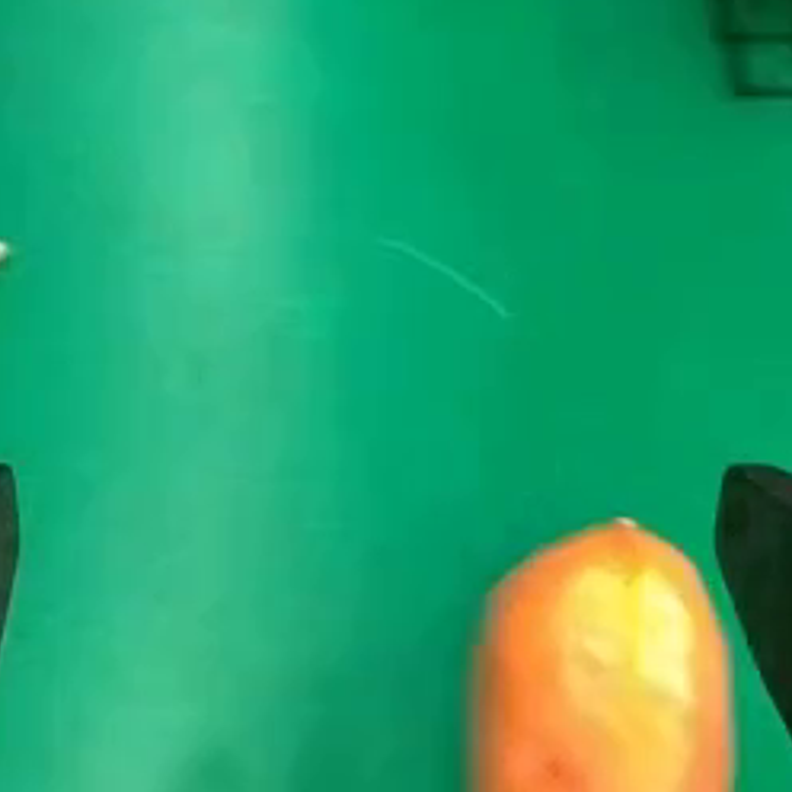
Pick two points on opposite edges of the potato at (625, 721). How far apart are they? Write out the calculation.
Real size ≈ 5.7 cm
Edge pixels: (471, 721), (729, 721)
Apparent size = 729 - 471 = 258 px
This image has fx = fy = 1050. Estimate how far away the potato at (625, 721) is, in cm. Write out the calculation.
Depth = focal length * real size / apparent size = 1050 * 5.7 / 258 = 23.2 cm
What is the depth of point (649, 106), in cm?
36.7
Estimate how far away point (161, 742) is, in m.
0.281
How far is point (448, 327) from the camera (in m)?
0.332
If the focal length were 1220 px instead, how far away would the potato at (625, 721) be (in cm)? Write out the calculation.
Depth = focal length * real size / apparent size = 1220 * 5.7 / 258 = 27.0 cm
